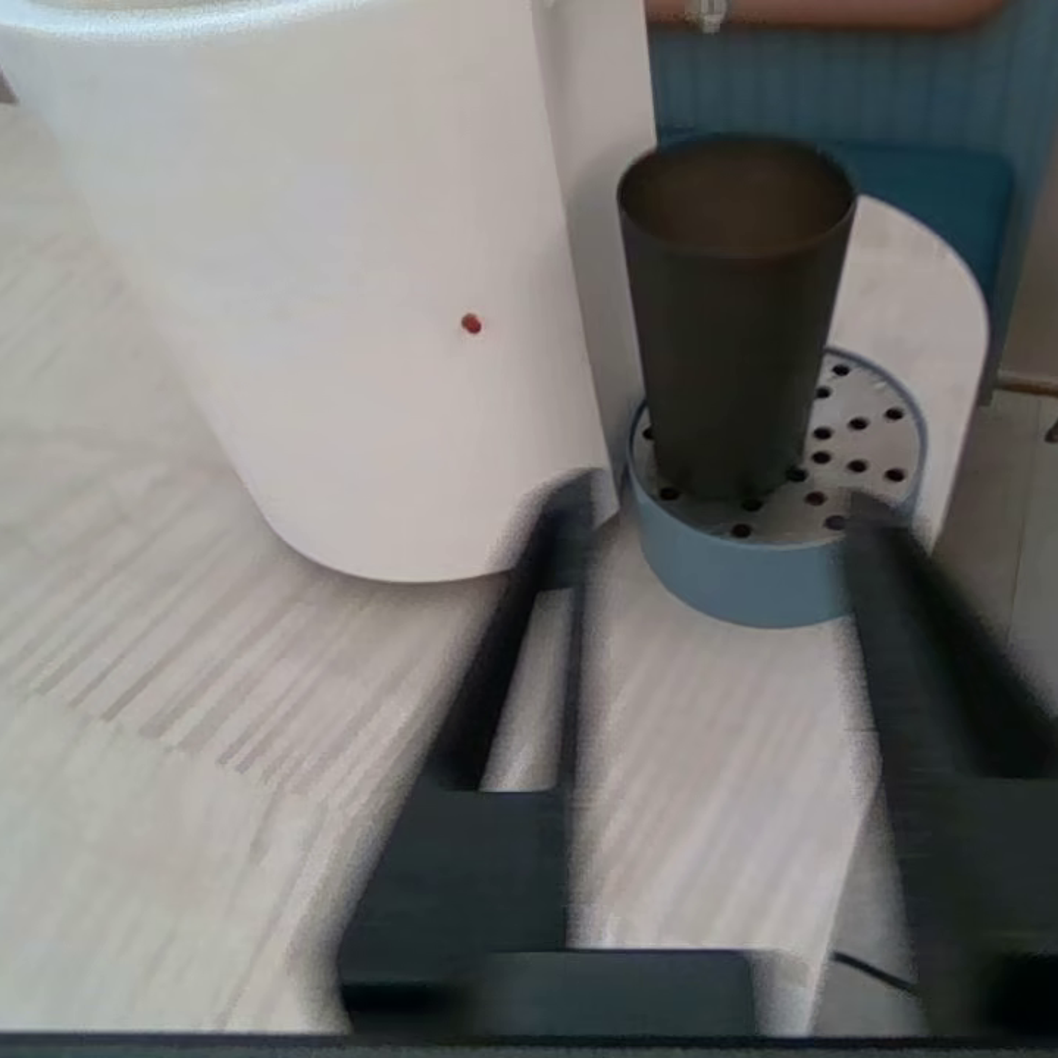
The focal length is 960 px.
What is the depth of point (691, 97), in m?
1.326
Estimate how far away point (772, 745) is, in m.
0.353
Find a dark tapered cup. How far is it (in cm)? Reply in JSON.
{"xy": [733, 200], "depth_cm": 33.6}
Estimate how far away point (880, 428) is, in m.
0.390
